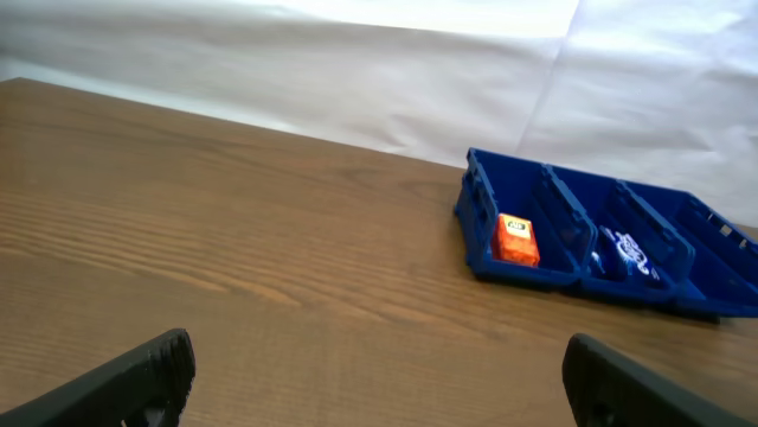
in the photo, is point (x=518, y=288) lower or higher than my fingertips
Higher.
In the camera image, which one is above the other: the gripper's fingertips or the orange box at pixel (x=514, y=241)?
The orange box at pixel (x=514, y=241).
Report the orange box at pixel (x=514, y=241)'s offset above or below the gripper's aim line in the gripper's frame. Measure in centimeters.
12.0 centimeters down.
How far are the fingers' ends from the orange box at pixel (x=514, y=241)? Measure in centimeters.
31.8 centimeters.
